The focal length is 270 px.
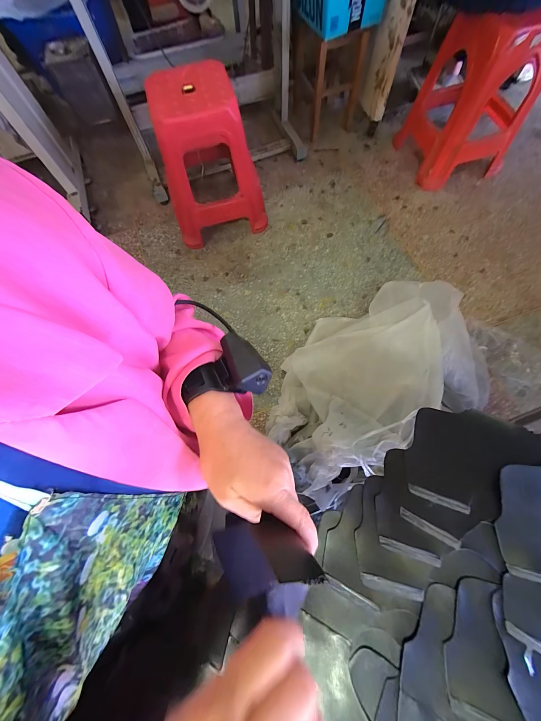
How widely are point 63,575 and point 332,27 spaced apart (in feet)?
6.023

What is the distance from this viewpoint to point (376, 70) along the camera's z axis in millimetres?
1295

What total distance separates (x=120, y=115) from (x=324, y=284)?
1403 mm

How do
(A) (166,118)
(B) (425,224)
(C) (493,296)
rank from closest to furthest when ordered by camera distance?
(A) (166,118)
(C) (493,296)
(B) (425,224)

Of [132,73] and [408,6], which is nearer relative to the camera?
[408,6]

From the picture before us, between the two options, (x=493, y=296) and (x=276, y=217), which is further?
(x=276, y=217)

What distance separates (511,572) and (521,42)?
1.600 metres

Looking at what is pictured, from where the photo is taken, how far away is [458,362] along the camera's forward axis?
30.47 inches

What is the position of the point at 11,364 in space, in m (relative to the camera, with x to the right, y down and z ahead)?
(-0.124, 0.002, 0.130)

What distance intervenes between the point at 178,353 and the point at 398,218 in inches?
55.72

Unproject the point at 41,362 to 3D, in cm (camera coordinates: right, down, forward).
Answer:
(-11.8, 0.1, 14.1)

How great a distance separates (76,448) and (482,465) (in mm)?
327

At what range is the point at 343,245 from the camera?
4.192 feet

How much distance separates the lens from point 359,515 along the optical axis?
25.2 cm

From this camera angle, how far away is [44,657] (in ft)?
0.516

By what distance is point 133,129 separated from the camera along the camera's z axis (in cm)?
140.9

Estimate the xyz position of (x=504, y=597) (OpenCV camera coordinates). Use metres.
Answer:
(0.192, 0.194, 0.224)

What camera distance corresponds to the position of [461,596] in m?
0.226

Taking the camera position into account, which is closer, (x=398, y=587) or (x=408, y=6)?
(x=398, y=587)

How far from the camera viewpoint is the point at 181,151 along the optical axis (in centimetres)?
98.5

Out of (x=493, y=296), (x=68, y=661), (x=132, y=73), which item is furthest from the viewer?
(x=132, y=73)

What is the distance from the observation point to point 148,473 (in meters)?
0.197

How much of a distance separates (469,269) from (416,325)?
66.4 centimetres
